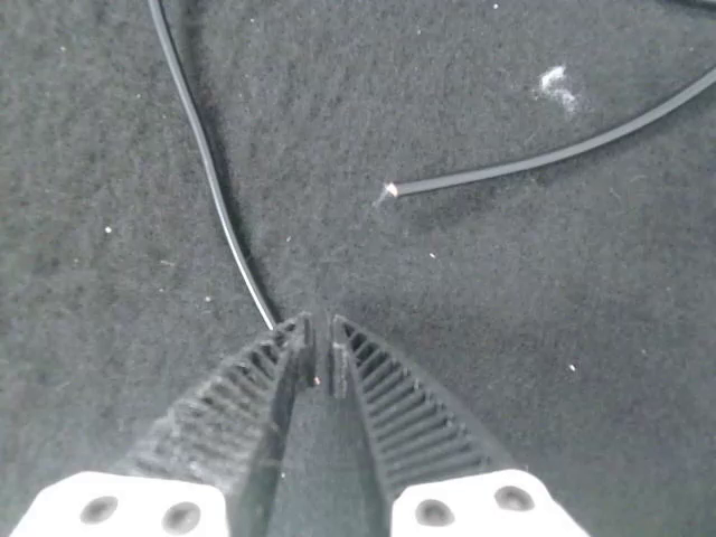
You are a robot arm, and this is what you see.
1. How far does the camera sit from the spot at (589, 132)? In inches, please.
The camera is 5.3 in from the spot at (589, 132).
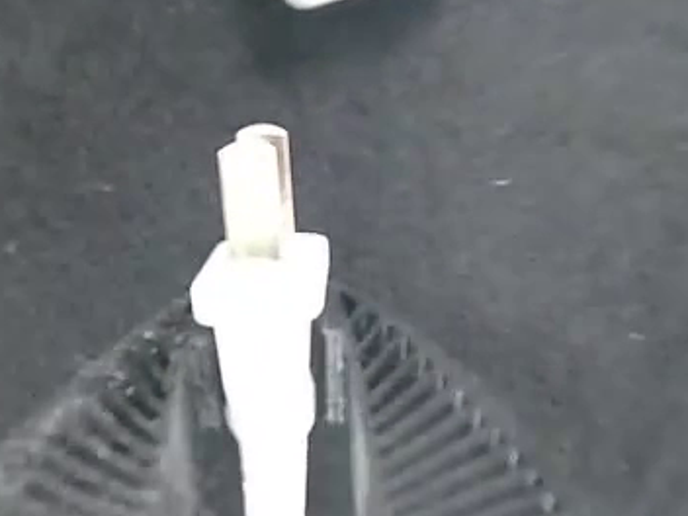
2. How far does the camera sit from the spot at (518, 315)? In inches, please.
The camera is 6.0 in from the spot at (518, 315).
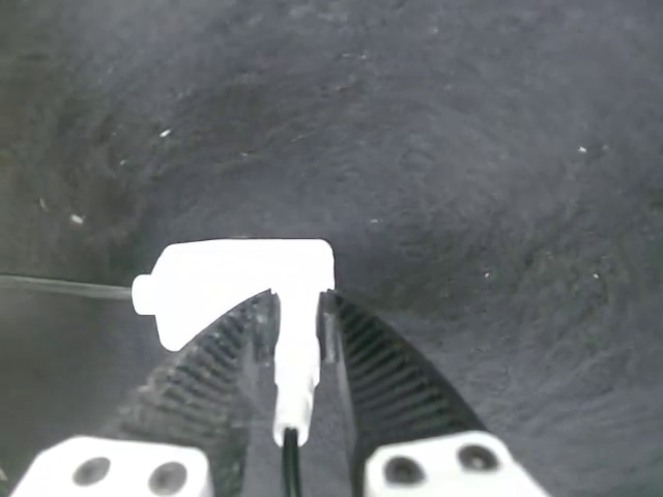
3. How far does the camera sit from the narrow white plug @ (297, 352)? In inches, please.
The camera is 4.7 in from the narrow white plug @ (297, 352).
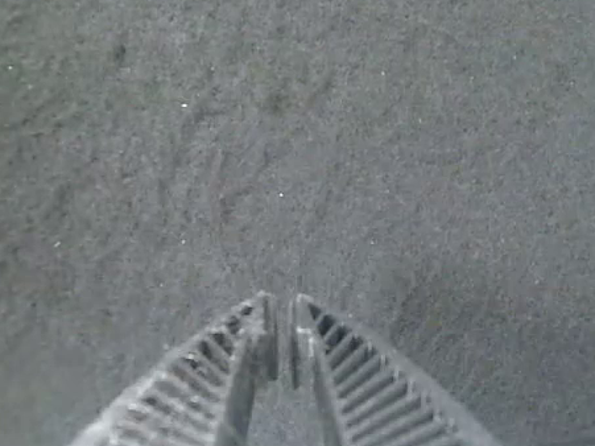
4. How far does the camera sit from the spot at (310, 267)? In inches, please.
The camera is 6.6 in from the spot at (310, 267).
